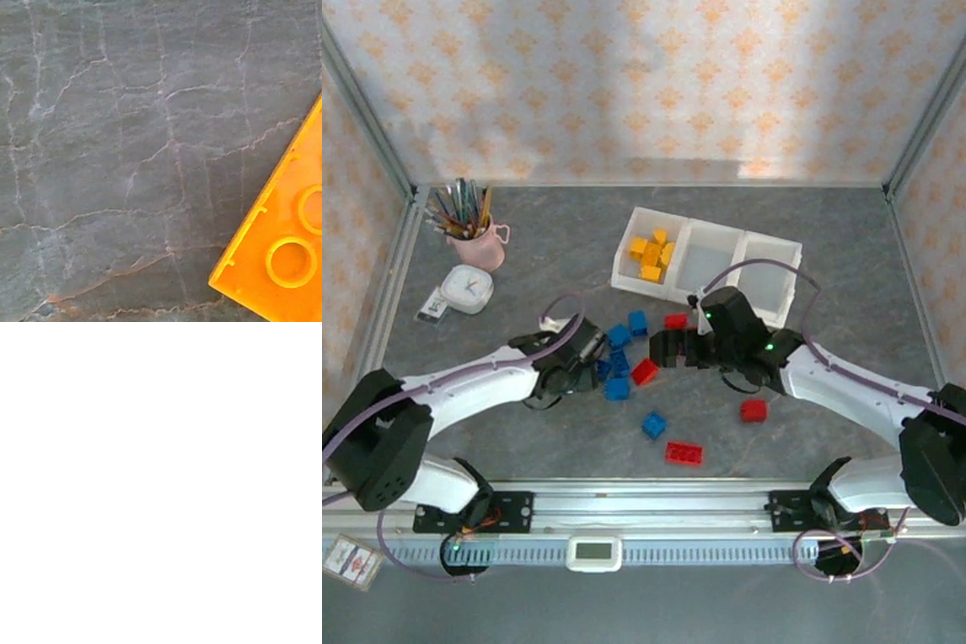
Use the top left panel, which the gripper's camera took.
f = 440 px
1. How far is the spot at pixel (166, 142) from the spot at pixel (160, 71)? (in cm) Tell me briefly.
Looks like 2.0 centimetres.
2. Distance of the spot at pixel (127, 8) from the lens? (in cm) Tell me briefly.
Its depth is about 13.0 centimetres.
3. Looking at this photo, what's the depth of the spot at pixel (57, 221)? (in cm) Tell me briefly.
About 12.9 centimetres.
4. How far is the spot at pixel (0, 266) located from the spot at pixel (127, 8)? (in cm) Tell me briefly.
Looks like 8.2 centimetres.
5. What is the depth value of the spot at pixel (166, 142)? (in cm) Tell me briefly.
Approximately 12.6 centimetres.
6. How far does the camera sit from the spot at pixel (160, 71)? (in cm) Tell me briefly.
That's 12.7 centimetres.
